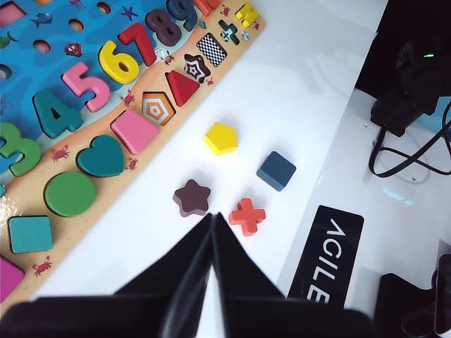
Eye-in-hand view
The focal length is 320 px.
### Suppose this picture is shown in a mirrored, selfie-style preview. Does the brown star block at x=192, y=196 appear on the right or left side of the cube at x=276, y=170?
right

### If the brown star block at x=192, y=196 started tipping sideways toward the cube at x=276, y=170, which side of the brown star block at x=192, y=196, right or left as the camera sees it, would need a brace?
right

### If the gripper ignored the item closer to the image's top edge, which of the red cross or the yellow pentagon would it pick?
the red cross

